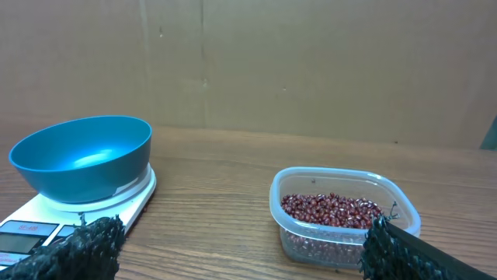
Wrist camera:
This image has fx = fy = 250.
Compared with the gripper, is the white scale @ <39, 225> farther left?
A) No B) Yes
B) Yes
Is the direct distance between the blue bowl @ <81, 158> and the gripper's fingertips at most 30 centimetres?
A) No B) Yes
A) No
On the screen, to get to the white scale @ <39, 225>, which vertical direction does the blue bowl @ <81, 158> need to take?
A) down B) up
A) down
